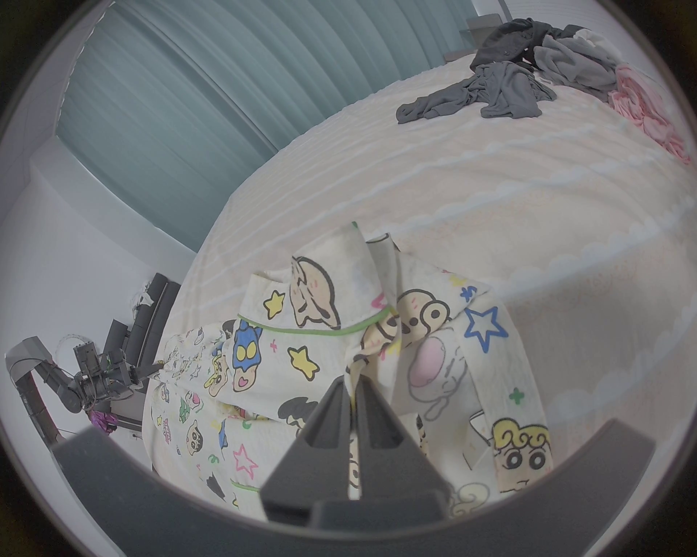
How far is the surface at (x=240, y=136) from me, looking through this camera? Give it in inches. It's 40.4 inches away.
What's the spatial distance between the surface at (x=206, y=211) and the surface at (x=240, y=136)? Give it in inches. Close to 35.1 inches.
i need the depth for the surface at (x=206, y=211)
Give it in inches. Looks like 60.3 inches.
